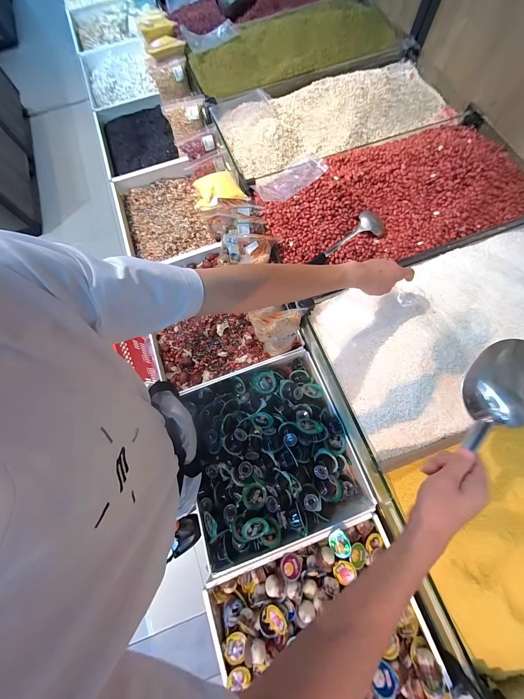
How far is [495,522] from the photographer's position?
41.8 centimetres

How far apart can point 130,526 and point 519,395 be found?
51.2cm

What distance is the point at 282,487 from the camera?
563mm

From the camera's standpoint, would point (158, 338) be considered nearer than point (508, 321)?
No

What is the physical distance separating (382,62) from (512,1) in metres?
0.330

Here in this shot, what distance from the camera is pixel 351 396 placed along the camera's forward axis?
548mm

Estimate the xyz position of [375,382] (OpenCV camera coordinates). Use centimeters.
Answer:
(24.3, 6.9, 52.2)

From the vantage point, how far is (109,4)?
45.48 inches

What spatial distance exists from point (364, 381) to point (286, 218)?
467 millimetres

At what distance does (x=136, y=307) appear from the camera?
0.257 metres

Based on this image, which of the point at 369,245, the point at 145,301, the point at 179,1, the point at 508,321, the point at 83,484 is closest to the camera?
the point at 83,484

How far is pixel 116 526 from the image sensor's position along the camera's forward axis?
0.238 metres

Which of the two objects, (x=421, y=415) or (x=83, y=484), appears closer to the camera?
(x=83, y=484)

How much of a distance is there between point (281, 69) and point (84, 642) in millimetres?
1329

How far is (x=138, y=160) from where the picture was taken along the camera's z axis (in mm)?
949

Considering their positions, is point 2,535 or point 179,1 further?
point 179,1

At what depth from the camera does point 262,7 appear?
93.6 cm

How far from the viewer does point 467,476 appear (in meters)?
0.302

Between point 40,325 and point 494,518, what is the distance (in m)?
0.693

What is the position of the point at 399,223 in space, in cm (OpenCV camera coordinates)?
(36.8, -33.5, 65.2)

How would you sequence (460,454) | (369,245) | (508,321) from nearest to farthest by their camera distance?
(460,454) < (508,321) < (369,245)

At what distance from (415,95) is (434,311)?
0.764 m

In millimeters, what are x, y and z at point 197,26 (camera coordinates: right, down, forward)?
(-252, -1273, 961)
